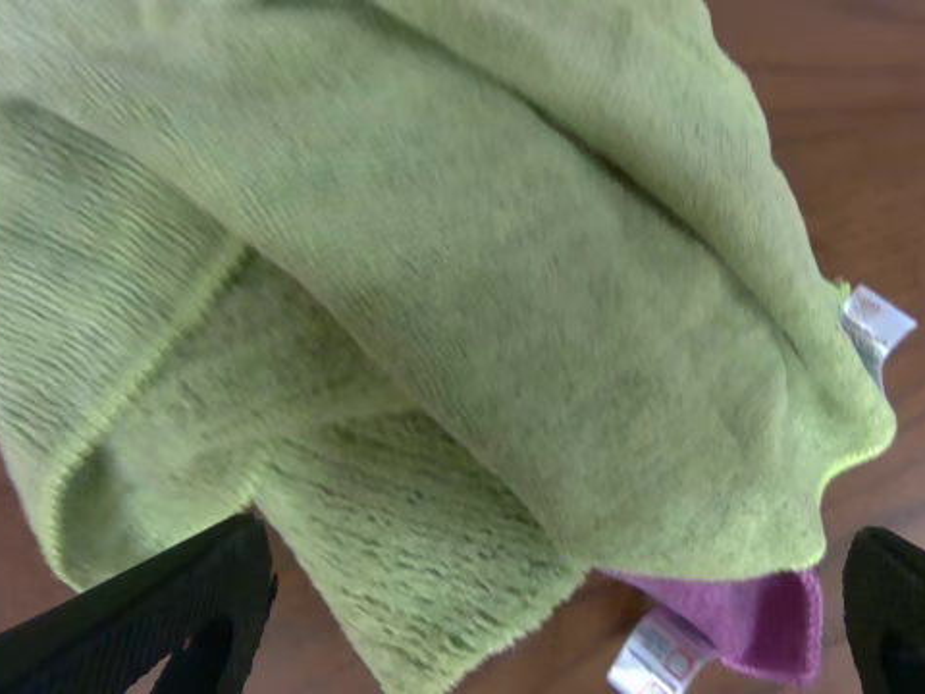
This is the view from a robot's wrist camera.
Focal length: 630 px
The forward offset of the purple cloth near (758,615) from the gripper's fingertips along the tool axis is 5.9 centimeters.
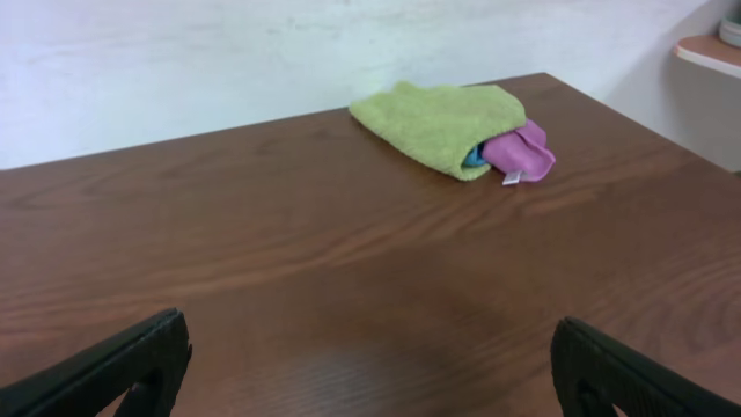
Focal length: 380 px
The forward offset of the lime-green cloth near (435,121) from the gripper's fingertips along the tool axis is 42.7 centimeters.
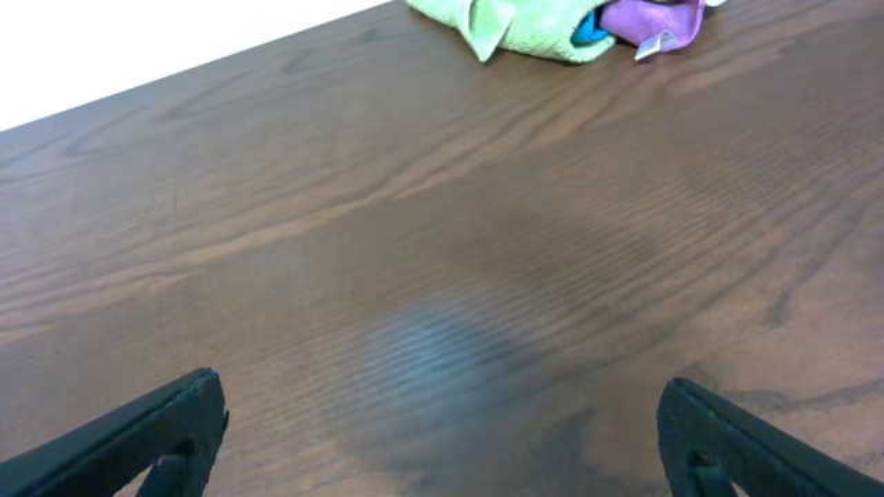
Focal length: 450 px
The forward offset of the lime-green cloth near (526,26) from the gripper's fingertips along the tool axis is 35.6 centimeters.
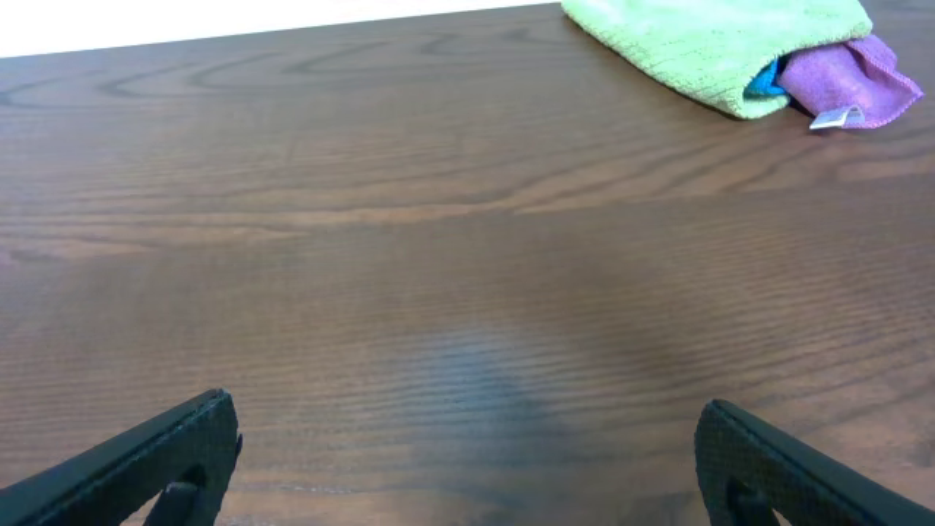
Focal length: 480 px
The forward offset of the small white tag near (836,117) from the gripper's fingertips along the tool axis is 27.5 centimeters.
